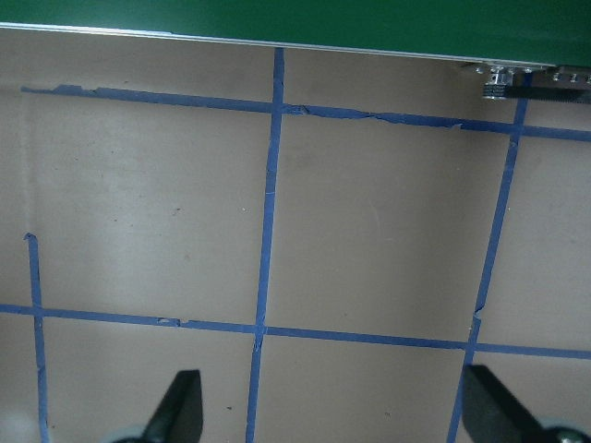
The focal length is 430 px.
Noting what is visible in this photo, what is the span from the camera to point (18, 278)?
18.31 inches

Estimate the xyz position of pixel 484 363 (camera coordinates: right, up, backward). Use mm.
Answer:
(213, -161, -488)

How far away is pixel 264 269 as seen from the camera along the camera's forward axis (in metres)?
0.462

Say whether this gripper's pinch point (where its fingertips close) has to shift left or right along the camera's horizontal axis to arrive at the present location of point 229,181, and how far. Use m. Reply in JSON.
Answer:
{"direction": "left", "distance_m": 0.081}

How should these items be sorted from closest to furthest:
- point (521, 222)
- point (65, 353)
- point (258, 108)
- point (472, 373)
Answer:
point (472, 373) → point (258, 108) → point (521, 222) → point (65, 353)

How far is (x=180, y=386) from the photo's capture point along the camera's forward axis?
0.433 ft

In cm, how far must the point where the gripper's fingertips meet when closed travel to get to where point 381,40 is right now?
27.2

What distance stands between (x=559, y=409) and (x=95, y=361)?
54.3cm

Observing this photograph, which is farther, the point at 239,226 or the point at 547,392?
the point at 547,392

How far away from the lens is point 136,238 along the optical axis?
454mm

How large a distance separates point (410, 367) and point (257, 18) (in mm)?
394

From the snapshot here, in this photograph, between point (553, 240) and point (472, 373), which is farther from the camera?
point (553, 240)

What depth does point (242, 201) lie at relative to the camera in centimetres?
44.4

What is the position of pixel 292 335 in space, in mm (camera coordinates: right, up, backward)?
(-6, -127, -480)

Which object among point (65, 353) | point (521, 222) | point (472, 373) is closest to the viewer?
point (472, 373)

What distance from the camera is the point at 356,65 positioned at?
1.346 feet

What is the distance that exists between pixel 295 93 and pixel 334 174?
0.088m

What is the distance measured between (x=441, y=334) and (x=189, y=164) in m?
0.330

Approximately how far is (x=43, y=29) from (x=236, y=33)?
6.00 inches

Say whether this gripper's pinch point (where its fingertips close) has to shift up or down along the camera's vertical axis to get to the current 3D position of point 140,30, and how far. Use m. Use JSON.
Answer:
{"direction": "up", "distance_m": 0.206}

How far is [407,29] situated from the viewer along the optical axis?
0.335 meters

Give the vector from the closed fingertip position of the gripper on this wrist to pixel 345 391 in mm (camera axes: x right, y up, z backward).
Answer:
(44, -140, -338)

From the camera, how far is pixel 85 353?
1.599ft

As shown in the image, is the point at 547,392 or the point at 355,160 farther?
the point at 547,392

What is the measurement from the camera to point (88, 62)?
410 millimetres

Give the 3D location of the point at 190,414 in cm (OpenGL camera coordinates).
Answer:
(-3.3, -5.9, -13.1)

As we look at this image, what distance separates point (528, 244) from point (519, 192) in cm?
5.8
